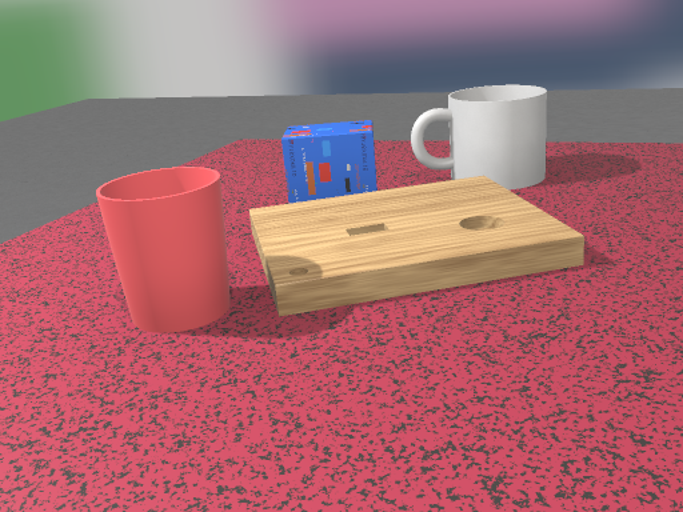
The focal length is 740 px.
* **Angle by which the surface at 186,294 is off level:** 86°
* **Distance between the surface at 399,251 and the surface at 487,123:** 188mm
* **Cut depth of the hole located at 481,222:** 8mm
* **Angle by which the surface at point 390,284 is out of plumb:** 0°
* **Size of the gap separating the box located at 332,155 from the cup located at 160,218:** 134mm
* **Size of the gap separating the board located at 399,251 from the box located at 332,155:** 9mm
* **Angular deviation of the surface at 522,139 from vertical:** 0°
